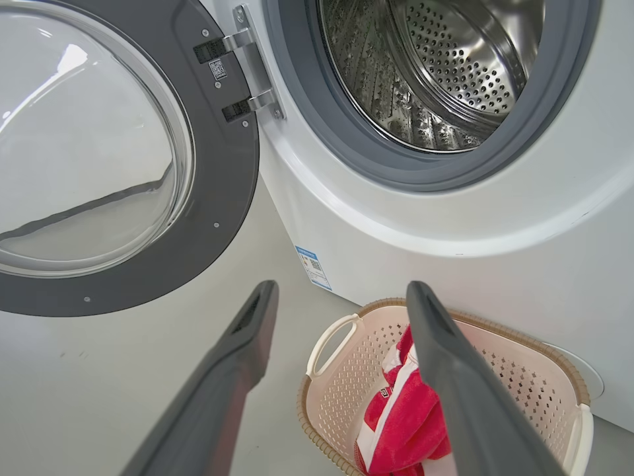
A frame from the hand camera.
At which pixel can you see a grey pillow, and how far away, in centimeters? This photo doesn't show any grey pillow.
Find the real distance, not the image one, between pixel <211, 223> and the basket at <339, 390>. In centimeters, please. About 30.6 centimeters.
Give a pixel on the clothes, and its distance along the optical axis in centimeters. <405, 417>, 31.6 centimeters
